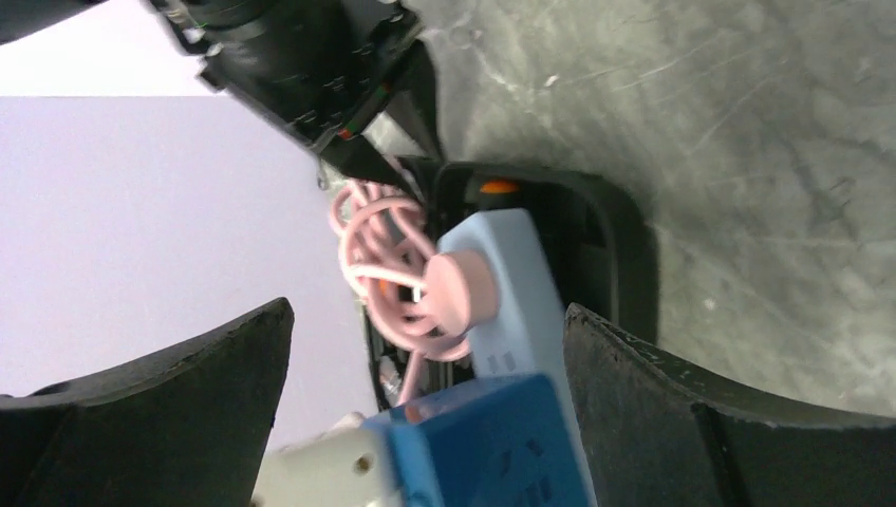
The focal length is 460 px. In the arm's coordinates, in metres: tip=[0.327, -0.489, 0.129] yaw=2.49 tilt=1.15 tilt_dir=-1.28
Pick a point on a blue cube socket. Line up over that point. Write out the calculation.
Blue cube socket: pixel (477, 437)
Going straight down, the gripper lands at: (608, 270)
Gap right in the picture ≈ 0.016 m (as if seen from straight overhead; perspective puts the point's pixel left of the landing spot)
Gap up in the picture ≈ -0.043 m
Picture right, in the arm's axes = (cos(yaw), sin(yaw)) = (cos(2.49), sin(2.49)) = (-0.795, 0.606)
Picture up, in the arm's axes = (-sin(yaw), cos(yaw)) = (-0.606, -0.795)
Move = gap right * picture right + gap up * picture up = 0.016 * (-0.795, 0.606) + (-0.043) * (-0.606, -0.795) = (0.013, 0.044) m
Goal = tip + move = (0.327, -0.489) + (0.013, 0.044) = (0.340, -0.445) m
Distance to move = sqrt(0.013^2 + 0.044^2) = 0.046 m
Already lined up (within 0.02 m)? 0.046 >= 0.02, so no
